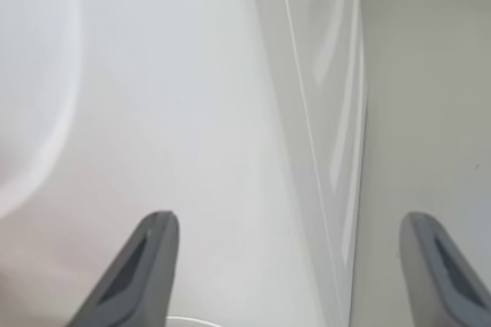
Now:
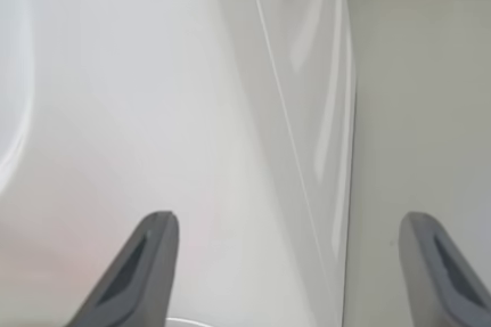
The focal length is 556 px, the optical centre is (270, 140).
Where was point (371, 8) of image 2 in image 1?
[383, 24]
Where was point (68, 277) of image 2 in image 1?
[90, 274]
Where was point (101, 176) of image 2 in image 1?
[132, 177]
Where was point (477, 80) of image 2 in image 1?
[486, 99]
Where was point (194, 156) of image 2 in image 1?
[223, 162]
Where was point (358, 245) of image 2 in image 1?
[365, 256]
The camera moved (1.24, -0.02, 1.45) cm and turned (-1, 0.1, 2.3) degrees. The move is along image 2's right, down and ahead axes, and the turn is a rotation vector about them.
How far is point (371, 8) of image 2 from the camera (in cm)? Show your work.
Match in image 1: (383, 24)
Lens distortion: small
Corrected for the turn = (383, 24) rotated by (1, -0.1, -2.3) degrees = (377, 9)
Disparity in x = 377 - 371 = 6 px, too small to triangulate
Depth ≈ 85.7 cm
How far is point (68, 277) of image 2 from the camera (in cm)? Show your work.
Match in image 1: (90, 274)
Lens distortion: small
Corrected for the turn = (90, 274) rotated by (1, -0.1, -2.3) degrees = (95, 271)
Disparity in x = 95 - 68 = 27 px
Pixels from centre = 95 - 270 = -175 px
Depth = (focal length × move right - pixels from centre × move ahead) / disparity = (556 × 1.24 - (-175) × 1.45) / 27 = (689.44 - (-253.75)) / 27 = 943.19 / 27 = 34.9 cm
